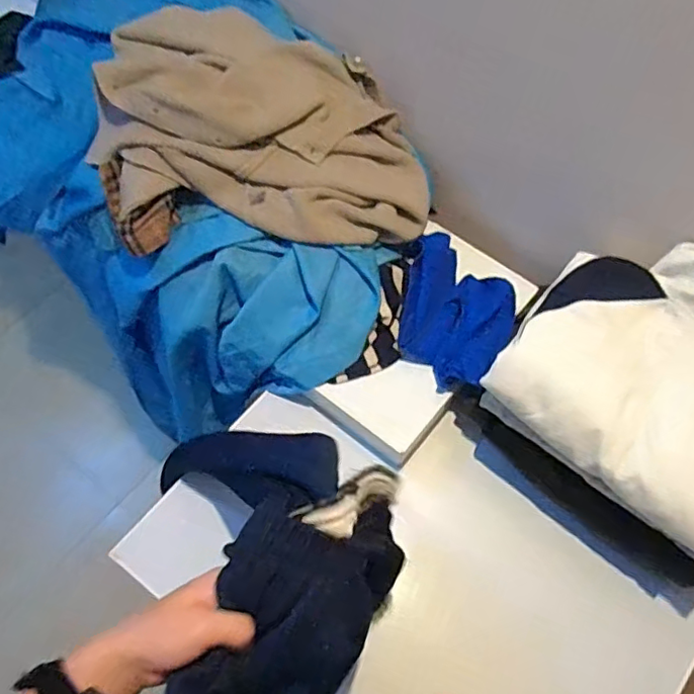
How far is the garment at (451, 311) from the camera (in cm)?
73.2
